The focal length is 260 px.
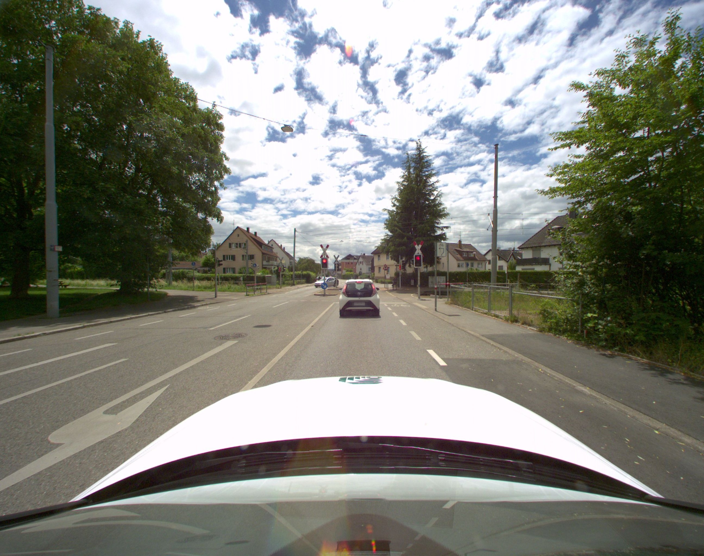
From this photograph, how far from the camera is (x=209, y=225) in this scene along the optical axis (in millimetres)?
20719

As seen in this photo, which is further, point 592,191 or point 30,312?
point 30,312

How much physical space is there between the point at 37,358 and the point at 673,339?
11825 millimetres

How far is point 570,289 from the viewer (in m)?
6.00

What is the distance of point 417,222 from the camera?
116ft

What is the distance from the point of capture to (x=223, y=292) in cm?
2611

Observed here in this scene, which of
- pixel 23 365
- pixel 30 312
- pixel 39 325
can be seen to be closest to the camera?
pixel 23 365

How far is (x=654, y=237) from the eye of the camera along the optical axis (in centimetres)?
528

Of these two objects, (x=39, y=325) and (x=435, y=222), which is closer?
(x=39, y=325)

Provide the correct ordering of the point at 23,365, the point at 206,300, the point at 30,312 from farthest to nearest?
the point at 206,300 > the point at 30,312 > the point at 23,365

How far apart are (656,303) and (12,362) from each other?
12.6 metres

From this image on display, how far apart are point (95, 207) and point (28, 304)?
6121 millimetres

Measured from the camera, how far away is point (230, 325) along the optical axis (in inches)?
339

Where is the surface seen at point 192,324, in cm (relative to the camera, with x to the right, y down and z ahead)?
(-574, 167, 923)

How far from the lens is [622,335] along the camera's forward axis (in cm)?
521

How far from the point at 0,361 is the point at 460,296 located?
15138mm

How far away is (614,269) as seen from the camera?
549 cm

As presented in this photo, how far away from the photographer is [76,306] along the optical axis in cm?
1286

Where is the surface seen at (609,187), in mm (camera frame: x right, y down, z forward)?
(4997, -1740, 5216)

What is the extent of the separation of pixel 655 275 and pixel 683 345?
2.02 m

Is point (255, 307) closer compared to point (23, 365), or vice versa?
point (23, 365)

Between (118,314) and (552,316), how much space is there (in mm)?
15917

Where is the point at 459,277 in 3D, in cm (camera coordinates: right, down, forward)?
(1215, 17, 3121)
